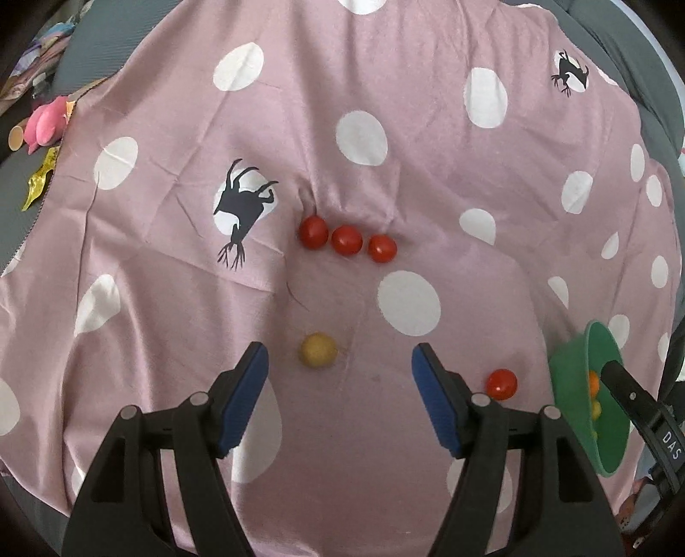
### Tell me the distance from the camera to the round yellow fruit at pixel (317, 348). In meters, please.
0.174m

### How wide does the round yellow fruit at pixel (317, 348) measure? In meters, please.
0.026m

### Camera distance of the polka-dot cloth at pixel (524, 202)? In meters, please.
0.285m

